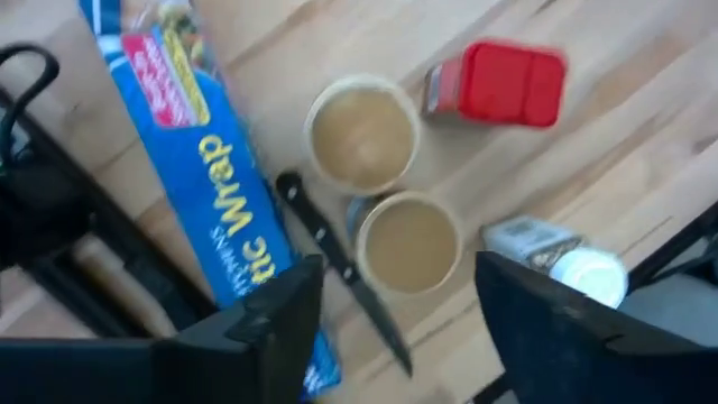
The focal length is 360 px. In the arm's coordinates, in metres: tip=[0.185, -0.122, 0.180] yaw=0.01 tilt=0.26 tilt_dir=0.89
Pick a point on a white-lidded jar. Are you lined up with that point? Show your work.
White-lidded jar: pixel (567, 267)
Spot straight below the gripper: (334, 194)
Error right in the picture: about 0.131 m
Error up in the picture: about -0.035 m
Picture right, in the arm's axes = (cos(yaw), sin(yaw)) = (cos(0.01), sin(0.01)) = (1.000, 0.010)
Picture up, in the arm's axes = (-sin(yaw), cos(yaw)) = (-0.010, 1.000)
Move = error right * picture right + error up * picture up = 0.131 * (1.000, 0.010) + (-0.035) * (-0.010, 1.000) = (0.131, -0.034) m
New position = tip + move = (0.185, -0.122) + (0.131, -0.034) = (0.316, -0.156) m
Length of the move = sqrt(0.131^2 + (-0.034)^2) = 0.135 m
Lined up (within 0.02 m)? 0.135 >= 0.02, so no
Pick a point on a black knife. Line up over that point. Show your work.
Black knife: pixel (340, 266)
Spot straight below the gripper: (334, 194)
Error right in the picture: about 0.003 m
Error up in the picture: about -0.060 m
Picture right, in the arm's axes = (cos(yaw), sin(yaw)) = (cos(0.01), sin(0.01)) = (1.000, 0.010)
Picture up, in the arm's axes = (-sin(yaw), cos(yaw)) = (-0.010, 1.000)
Move = error right * picture right + error up * picture up = 0.003 * (1.000, 0.010) + (-0.060) * (-0.010, 1.000) = (0.004, -0.060) m
New position = tip + move = (0.185, -0.122) + (0.004, -0.060) = (0.189, -0.182) m
Length of the move = sqrt(0.004^2 + (-0.060)^2) = 0.060 m
Lined up already (within 0.02 m)? 0.060 >= 0.02, so no
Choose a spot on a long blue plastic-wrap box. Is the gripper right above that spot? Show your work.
Long blue plastic-wrap box: pixel (202, 168)
Spot straight below the gripper: (334, 194)
Error right in the picture: about -0.088 m
Error up in the picture: about 0.025 m
Picture right, in the arm's axes = (cos(yaw), sin(yaw)) = (cos(0.01), sin(0.01)) = (1.000, 0.010)
Picture up, in the arm's axes = (-sin(yaw), cos(yaw)) = (-0.010, 1.000)
Move = error right * picture right + error up * picture up = -0.088 * (1.000, 0.010) + 0.025 * (-0.010, 1.000) = (-0.088, 0.024) m
New position = tip + move = (0.185, -0.122) + (-0.088, 0.024) = (0.097, -0.098) m
Length of the move = sqrt((-0.088)^2 + 0.024^2) = 0.091 m
Lined up (within 0.02 m)? 0.091 >= 0.02, so no
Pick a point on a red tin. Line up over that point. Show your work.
Red tin: pixel (499, 83)
Spot straight below the gripper: (334, 194)
Error right in the picture: about 0.091 m
Error up in the picture: about 0.075 m
Picture right, in the arm's axes = (cos(yaw), sin(yaw)) = (cos(0.01), sin(0.01)) = (1.000, 0.010)
Picture up, in the arm's axes = (-sin(yaw), cos(yaw)) = (-0.010, 1.000)
Move = error right * picture right + error up * picture up = 0.091 * (1.000, 0.010) + 0.075 * (-0.010, 1.000) = (0.090, 0.076) m
New position = tip + move = (0.185, -0.122) + (0.090, 0.076) = (0.275, -0.046) m
Length of the move = sqrt(0.090^2 + 0.076^2) = 0.118 m
Lined up already (within 0.02 m)? 0.118 >= 0.02, so no
